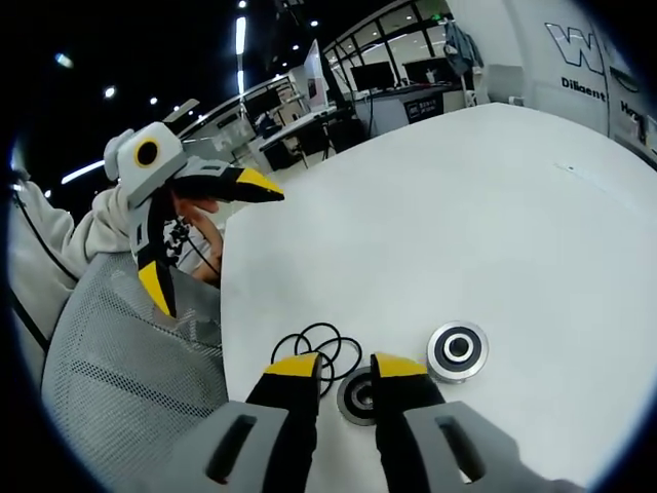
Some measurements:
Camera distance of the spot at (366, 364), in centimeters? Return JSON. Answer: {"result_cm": 14.4}
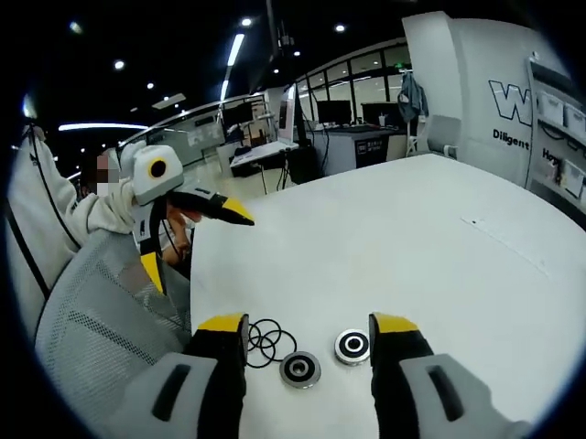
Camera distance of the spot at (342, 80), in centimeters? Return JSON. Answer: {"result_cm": 347.8}
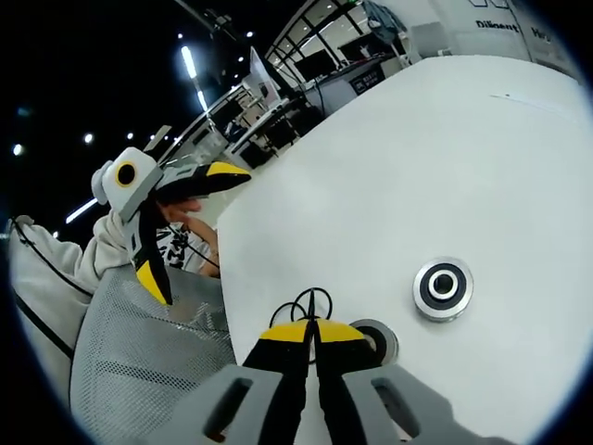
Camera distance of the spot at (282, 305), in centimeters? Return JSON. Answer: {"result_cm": 18.3}
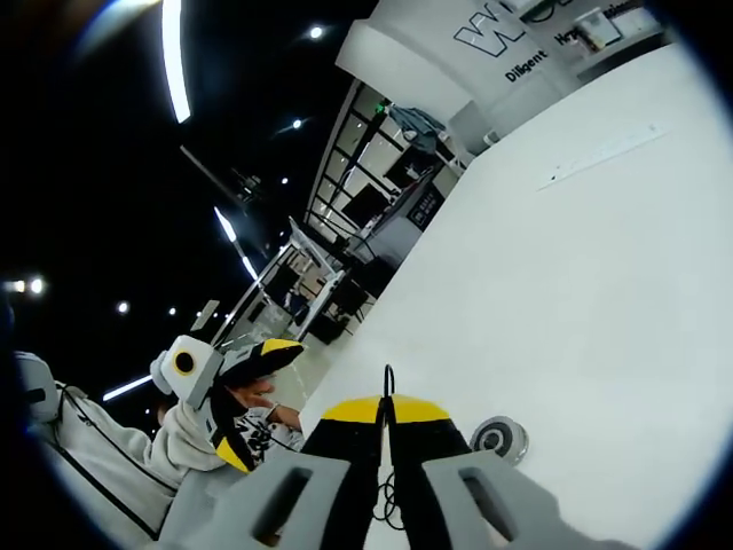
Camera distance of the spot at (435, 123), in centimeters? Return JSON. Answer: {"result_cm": 198.1}
